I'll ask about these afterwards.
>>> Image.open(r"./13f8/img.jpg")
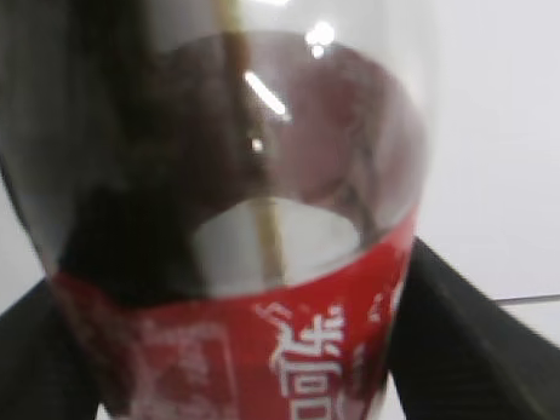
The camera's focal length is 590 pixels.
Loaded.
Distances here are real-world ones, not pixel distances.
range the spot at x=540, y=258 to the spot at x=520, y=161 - 8.8 cm.
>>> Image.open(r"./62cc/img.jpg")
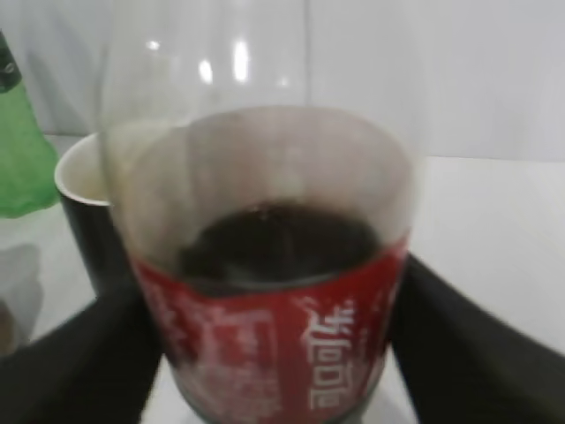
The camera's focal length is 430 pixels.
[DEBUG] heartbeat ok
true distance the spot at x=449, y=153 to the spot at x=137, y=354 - 30.5 cm.
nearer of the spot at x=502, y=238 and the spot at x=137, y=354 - The spot at x=137, y=354.
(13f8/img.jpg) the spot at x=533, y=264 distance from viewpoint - 54.2 cm.
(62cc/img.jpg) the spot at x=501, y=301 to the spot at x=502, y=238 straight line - 4.8 cm.
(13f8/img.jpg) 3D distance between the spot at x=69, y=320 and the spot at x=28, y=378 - 1.2 cm.
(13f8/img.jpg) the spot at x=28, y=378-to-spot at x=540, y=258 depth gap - 46.4 cm.
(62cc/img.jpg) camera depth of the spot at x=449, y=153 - 33.6 cm.
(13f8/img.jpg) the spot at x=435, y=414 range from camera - 9.9 cm.
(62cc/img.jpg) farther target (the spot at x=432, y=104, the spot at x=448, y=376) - The spot at x=432, y=104.
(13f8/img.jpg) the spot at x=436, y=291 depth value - 9.8 cm.
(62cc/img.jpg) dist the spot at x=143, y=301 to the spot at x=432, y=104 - 28.3 cm.
